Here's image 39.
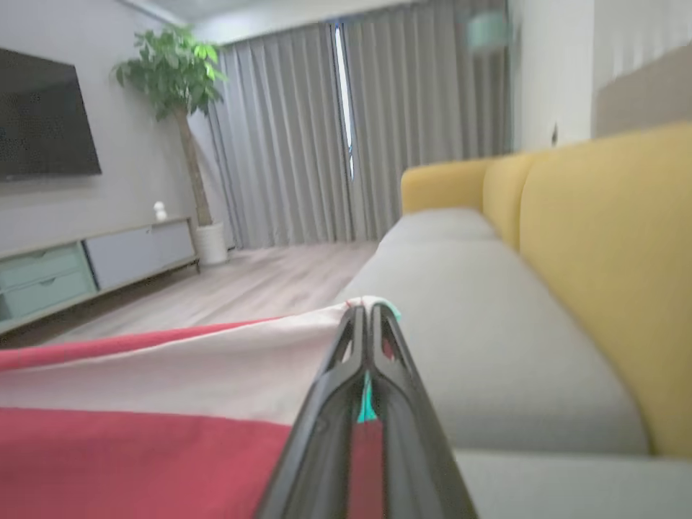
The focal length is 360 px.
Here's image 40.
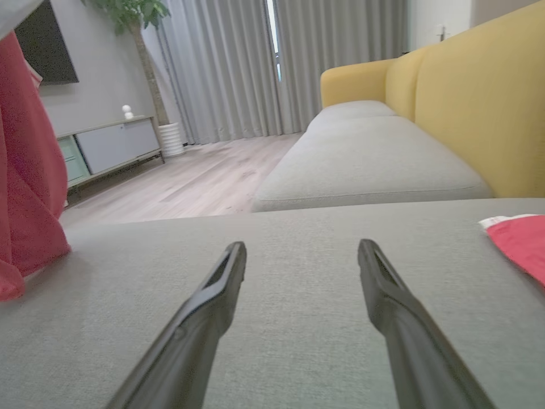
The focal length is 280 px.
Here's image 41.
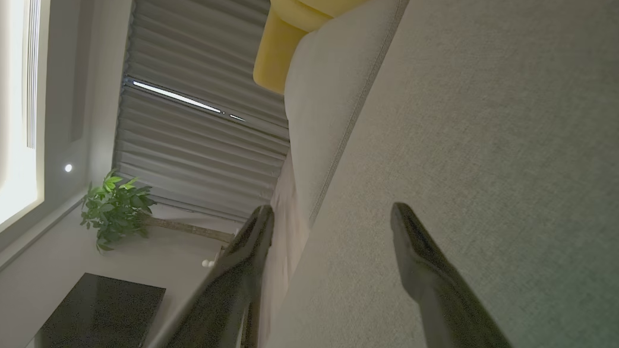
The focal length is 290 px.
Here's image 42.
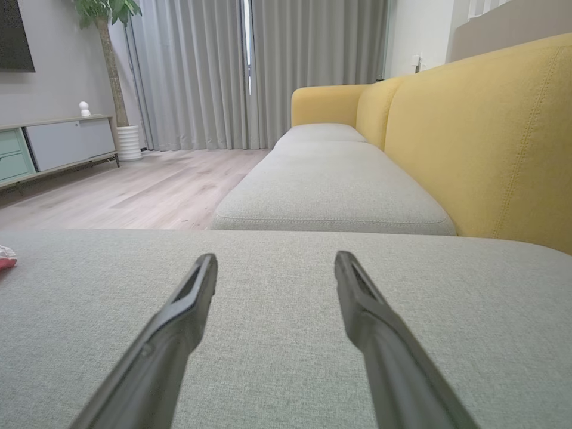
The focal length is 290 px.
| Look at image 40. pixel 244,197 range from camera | 5.7 feet |
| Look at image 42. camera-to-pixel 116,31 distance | 11.0 feet |
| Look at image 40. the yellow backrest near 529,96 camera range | 1.6 feet |
